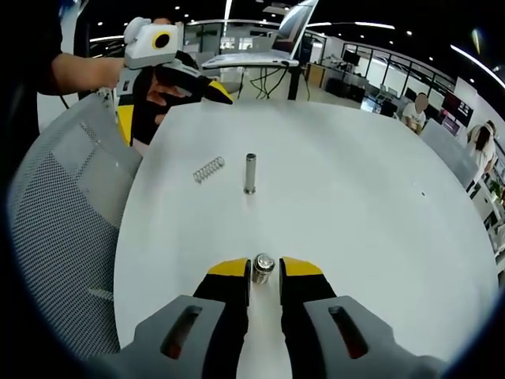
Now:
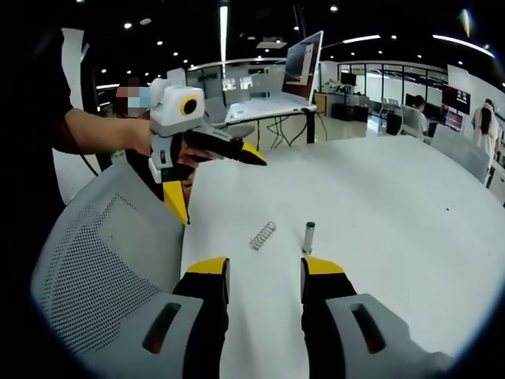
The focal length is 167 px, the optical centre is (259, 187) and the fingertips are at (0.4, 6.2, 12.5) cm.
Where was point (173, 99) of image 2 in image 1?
[146, 33]
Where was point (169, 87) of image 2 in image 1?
[147, 25]
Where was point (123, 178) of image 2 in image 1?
[93, 110]
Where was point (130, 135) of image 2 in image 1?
[106, 73]
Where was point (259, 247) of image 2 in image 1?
[203, 180]
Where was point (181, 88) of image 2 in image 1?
[158, 25]
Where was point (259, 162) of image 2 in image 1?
[225, 100]
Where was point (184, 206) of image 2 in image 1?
[130, 128]
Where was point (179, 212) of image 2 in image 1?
[124, 134]
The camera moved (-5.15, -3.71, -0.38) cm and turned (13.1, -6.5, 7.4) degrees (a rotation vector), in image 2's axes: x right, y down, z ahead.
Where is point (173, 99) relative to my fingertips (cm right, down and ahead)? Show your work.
Match in image 1: (146, 33)
Lens distortion: too large to triangulate
Depth by eye ≈ 16.8 cm
Right of the camera ≈ -10.8 cm
Down from the camera ≈ -11.0 cm
Offset = (right, down, depth) - fingertips = (-10.8, -11.0, 16.8) - (0.4, 6.2, 12.5) = (-11.2, -17.2, 4.3) cm
Would the fingertips close on that exact spot? no
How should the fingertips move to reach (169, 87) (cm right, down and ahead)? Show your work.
Match in image 1: (147, 25)
Lens distortion: too large to triangulate
Depth by eye ≈ 17.0 cm
Right of the camera ≈ -12.1 cm
Down from the camera ≈ -13.3 cm
Offset = (right, down, depth) - fingertips = (-12.1, -13.3, 17.0) - (0.4, 6.2, 12.5) = (-12.5, -19.5, 4.5) cm
Would the fingertips close on that exact spot? no
